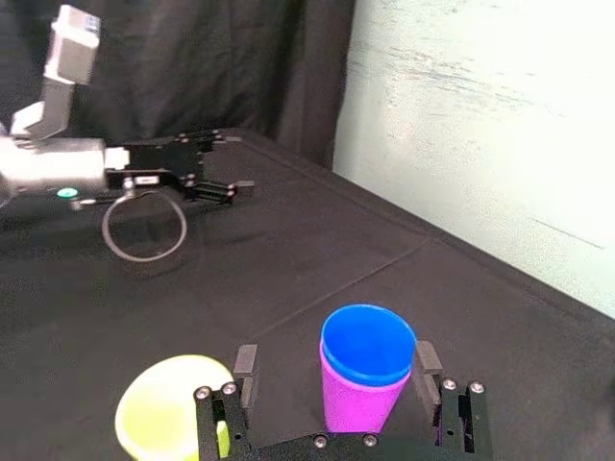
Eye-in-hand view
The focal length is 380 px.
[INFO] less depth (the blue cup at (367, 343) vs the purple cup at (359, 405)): The purple cup
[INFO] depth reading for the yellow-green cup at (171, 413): 23.4 centimeters
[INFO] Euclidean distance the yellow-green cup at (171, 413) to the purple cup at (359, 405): 11.8 centimeters
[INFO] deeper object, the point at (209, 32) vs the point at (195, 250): The point at (209, 32)
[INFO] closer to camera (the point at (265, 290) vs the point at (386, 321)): The point at (386, 321)
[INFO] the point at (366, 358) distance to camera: 29.1 centimeters
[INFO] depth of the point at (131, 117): 76.5 centimeters
